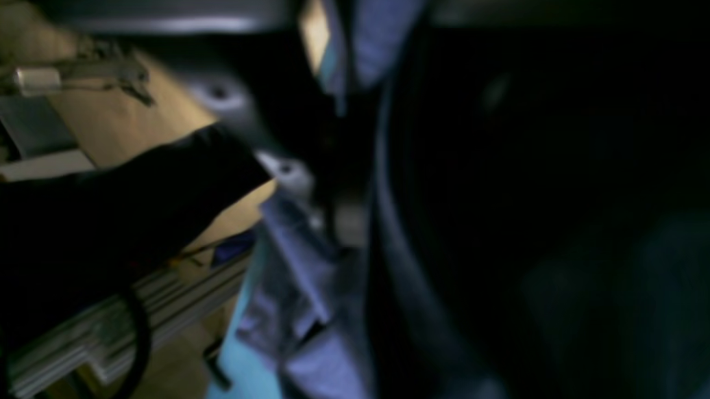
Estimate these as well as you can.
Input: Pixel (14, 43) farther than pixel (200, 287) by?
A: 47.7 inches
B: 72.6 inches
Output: B
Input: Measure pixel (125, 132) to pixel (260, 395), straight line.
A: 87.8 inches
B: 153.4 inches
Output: A
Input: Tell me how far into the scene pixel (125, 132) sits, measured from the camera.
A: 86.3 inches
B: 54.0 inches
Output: A
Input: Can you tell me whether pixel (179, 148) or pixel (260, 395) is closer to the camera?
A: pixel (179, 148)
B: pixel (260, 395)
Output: B
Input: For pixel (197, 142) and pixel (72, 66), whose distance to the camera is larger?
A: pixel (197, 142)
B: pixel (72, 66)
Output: B
